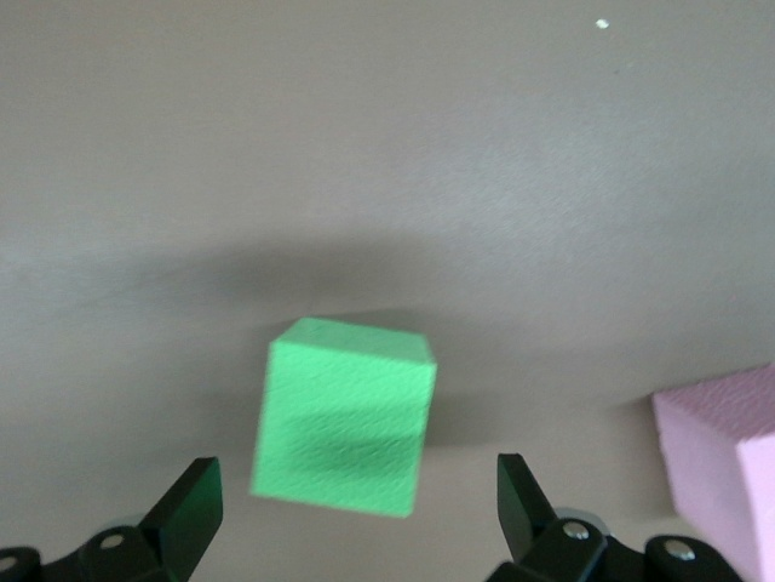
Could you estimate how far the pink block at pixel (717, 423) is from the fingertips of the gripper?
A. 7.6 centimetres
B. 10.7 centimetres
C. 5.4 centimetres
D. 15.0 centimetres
D. 15.0 centimetres

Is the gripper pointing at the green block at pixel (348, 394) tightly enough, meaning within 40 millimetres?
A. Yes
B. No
A. Yes

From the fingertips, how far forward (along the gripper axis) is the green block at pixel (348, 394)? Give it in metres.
0.012 metres.

